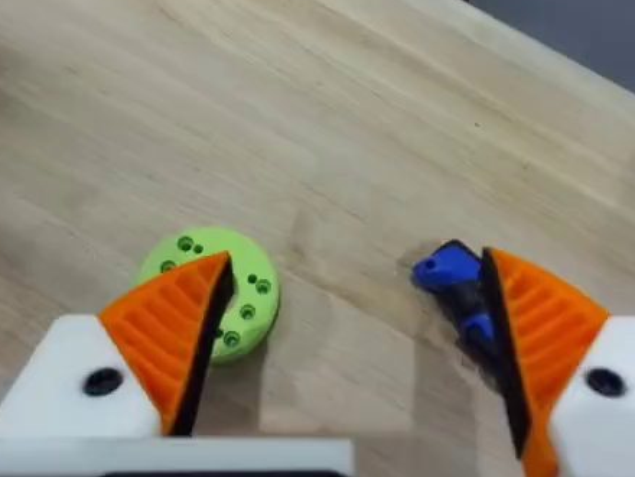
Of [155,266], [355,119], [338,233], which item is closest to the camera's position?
[155,266]

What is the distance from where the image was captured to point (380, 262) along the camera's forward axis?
1.255ft

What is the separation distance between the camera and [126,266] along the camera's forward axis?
355 mm

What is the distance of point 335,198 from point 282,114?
0.081 metres

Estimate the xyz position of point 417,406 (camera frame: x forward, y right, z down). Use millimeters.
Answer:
(349, 67, 112)

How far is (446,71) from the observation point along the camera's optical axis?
17.97 inches

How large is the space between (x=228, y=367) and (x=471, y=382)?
0.164m

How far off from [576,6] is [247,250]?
1272mm

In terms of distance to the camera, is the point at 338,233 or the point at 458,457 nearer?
the point at 458,457

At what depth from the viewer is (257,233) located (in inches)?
14.84

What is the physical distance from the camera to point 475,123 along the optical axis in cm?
44.1

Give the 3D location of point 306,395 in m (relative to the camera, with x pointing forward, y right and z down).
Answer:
(0.342, -0.007, 0.101)

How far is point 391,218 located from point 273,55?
6.63 inches

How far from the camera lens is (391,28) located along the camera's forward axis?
46.5cm

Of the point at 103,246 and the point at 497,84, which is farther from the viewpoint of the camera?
the point at 497,84

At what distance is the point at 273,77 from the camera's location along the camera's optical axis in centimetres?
42.8

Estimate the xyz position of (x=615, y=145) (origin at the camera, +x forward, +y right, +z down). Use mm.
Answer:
(454, 264, -83)

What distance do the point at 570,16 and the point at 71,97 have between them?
1286mm

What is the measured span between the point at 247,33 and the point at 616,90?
341 millimetres

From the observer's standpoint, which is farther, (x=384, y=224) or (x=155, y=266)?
(x=384, y=224)

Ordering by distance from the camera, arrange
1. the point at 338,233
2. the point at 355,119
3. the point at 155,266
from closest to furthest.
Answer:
the point at 155,266, the point at 338,233, the point at 355,119

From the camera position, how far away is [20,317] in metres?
0.334

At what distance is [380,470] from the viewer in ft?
1.087
